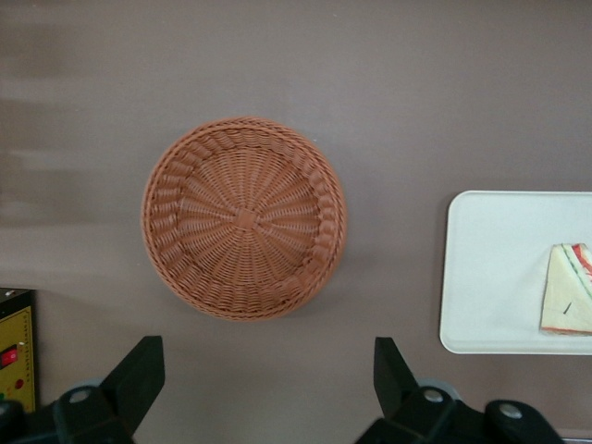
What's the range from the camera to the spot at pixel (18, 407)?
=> About 0.108 metres
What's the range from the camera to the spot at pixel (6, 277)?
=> About 0.581 metres
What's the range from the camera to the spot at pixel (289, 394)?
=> About 0.606 metres
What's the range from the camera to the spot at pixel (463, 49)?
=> About 0.531 metres
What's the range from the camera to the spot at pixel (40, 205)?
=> About 0.566 metres
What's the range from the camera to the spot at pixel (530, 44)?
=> About 0.530 metres
